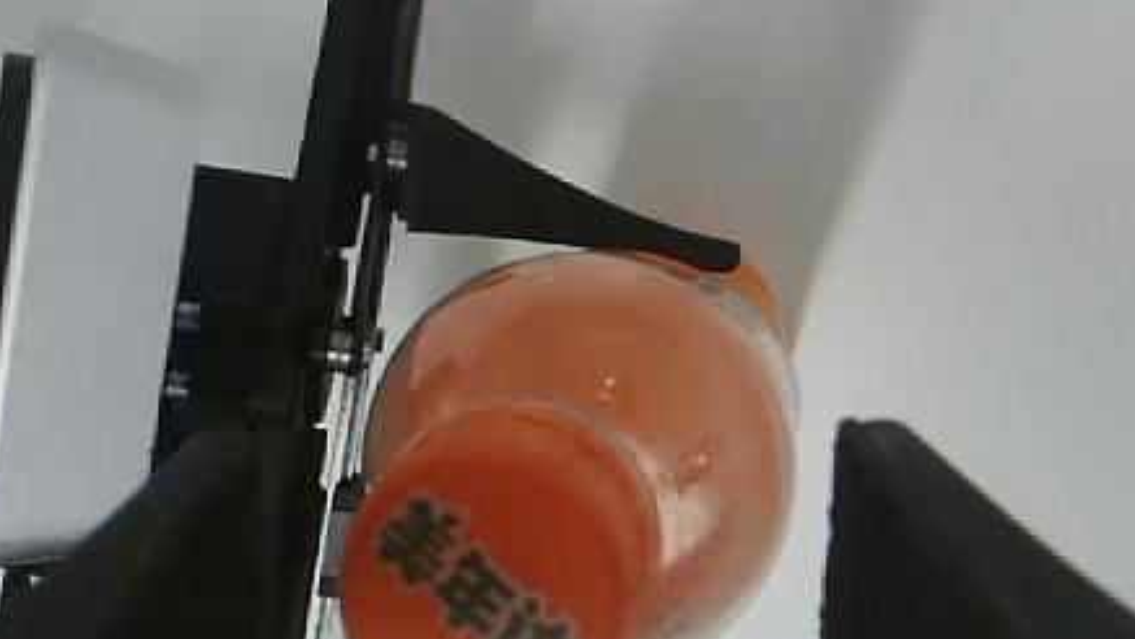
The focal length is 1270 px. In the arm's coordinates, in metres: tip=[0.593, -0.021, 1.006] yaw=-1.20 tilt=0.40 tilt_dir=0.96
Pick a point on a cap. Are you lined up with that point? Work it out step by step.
Cap: at (499, 575)
Going straight down, the gripper lands at: (546, 526)
Error right in the image: about -0.004 m
Error up in the image: about -0.004 m
Image right, in the arm's axes = (cos(yaw), sin(yaw)) = (cos(-1.20), sin(-1.20)) = (0.362, -0.932)
Image up, in the arm's axes = (-sin(yaw), cos(yaw)) = (0.932, 0.362)
Move = error right * image right + error up * image up = -0.004 * (0.362, -0.932) + (-0.004) * (0.932, 0.362) = (-0.005, 0.002) m
New position = tip + move = (0.593, -0.021) + (-0.005, 0.002) = (0.588, -0.019) m
Length of the move = sqrt((-0.005)^2 + 0.002^2) = 0.005 m
Lined up (within 0.02 m)? 0.005 < 0.02, so yes
